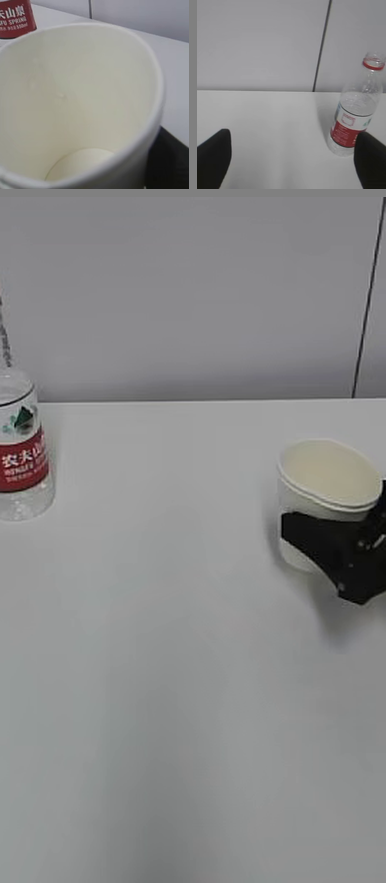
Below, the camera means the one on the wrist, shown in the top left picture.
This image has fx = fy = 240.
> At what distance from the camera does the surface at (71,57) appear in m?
The surface at (71,57) sits about 0.12 meters away.
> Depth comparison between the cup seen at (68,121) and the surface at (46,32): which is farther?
The cup seen at (68,121) is more distant.
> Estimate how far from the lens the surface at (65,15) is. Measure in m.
Roughly 0.52 meters from the viewpoint.
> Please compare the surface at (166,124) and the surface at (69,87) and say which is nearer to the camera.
The surface at (69,87) is nearer the lens.
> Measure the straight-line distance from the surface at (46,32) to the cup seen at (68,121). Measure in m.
0.06 meters
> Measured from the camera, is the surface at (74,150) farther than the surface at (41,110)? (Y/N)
Y
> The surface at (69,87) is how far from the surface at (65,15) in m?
approx 0.42 meters
